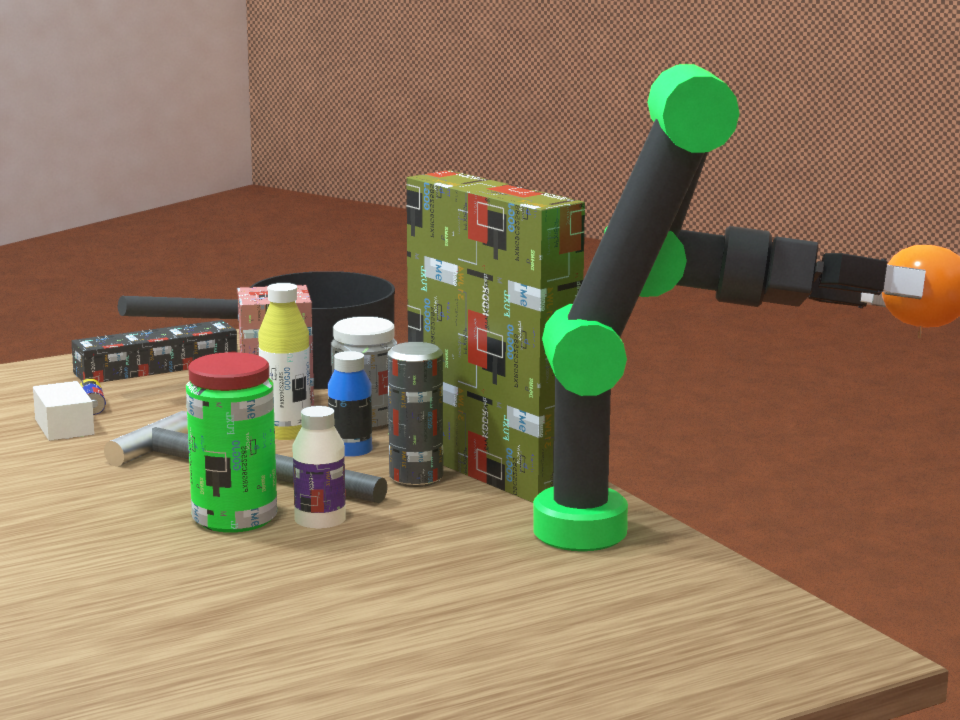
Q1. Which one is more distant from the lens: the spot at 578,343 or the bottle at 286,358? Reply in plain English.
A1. Seen from the camera, of the spot at 578,343 and the bottle at 286,358 the further one is the bottle at 286,358.

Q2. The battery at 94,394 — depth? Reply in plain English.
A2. As far as I can tell, the battery at 94,394 is 1.99 m from the camera.

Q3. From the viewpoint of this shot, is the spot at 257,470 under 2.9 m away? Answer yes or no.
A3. Yes

